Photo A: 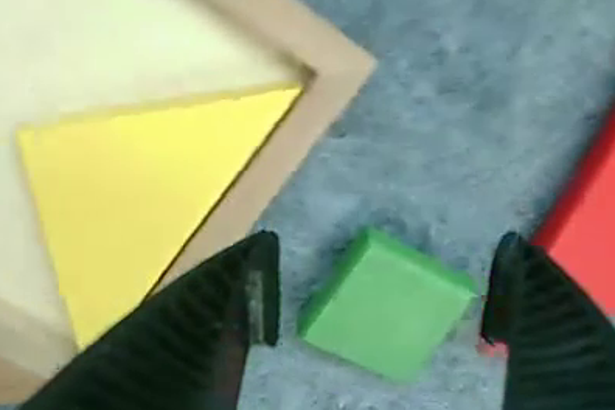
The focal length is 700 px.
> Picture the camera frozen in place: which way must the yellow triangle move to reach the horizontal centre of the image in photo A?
right
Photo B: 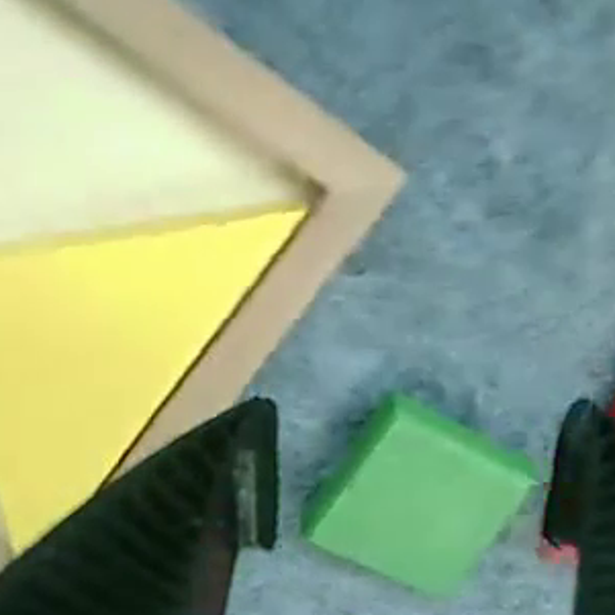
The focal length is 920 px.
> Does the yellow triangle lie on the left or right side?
left
